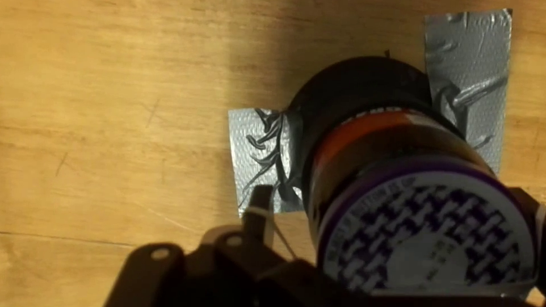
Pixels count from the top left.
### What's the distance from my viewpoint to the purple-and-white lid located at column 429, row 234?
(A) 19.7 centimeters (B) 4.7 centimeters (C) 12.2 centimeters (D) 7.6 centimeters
(C) 12.2 centimeters

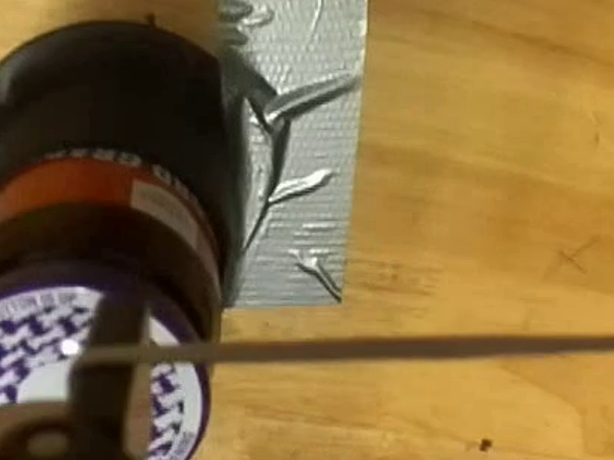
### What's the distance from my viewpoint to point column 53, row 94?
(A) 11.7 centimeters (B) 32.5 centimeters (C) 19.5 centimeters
(B) 32.5 centimeters

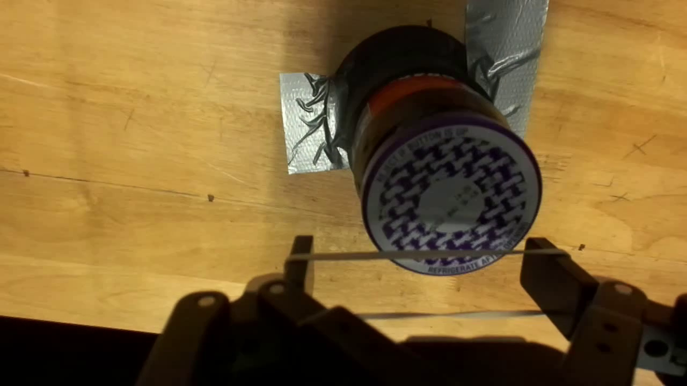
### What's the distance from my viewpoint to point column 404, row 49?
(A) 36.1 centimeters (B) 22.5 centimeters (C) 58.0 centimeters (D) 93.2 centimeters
(B) 22.5 centimeters

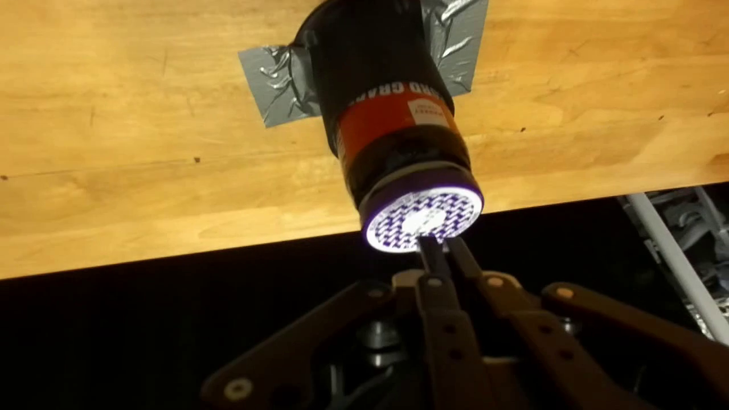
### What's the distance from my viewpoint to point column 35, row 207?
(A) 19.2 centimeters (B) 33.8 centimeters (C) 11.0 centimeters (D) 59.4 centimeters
(B) 33.8 centimeters

